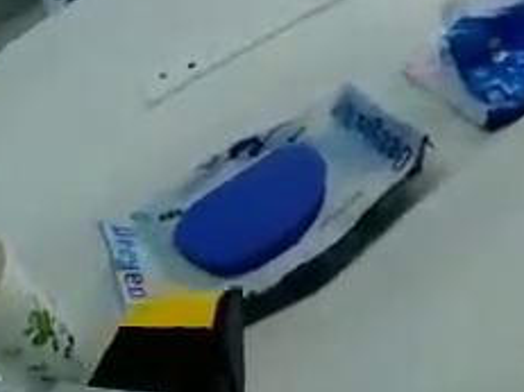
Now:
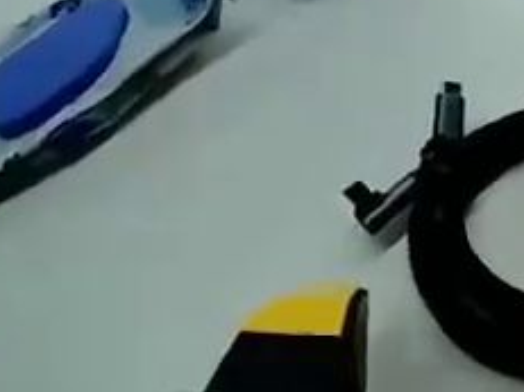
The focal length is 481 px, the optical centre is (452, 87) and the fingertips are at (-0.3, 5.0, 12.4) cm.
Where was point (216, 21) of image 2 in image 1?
[420, 166]
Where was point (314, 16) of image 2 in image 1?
[500, 152]
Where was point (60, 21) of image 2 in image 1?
[249, 166]
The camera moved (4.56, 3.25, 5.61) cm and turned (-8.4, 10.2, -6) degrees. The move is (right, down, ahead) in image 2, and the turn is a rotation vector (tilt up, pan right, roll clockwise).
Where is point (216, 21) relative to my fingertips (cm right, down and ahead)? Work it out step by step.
Same point in image 1: (420, 166)
Lens distortion: too large to triangulate
Depth: about 20.8 cm
Right of the camera: about -11.2 cm
Down from the camera: about -3.2 cm
From the fingertips = (right, down, depth) - fingertips = (-11.2, -3.2, 20.8) - (-0.3, 5.0, 12.4) = (-10.9, -8.2, 8.4) cm
Between the fingers? no
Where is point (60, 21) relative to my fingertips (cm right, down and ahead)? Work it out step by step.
Same point in image 1: (249, 166)
Lens distortion: too large to triangulate
Depth: about 20.8 cm
Right of the camera: about -22.8 cm
Down from the camera: about -3.9 cm
From the fingertips = (right, down, depth) - fingertips = (-22.8, -3.9, 20.8) - (-0.3, 5.0, 12.4) = (-22.5, -8.9, 8.4) cm
Between the fingers? no
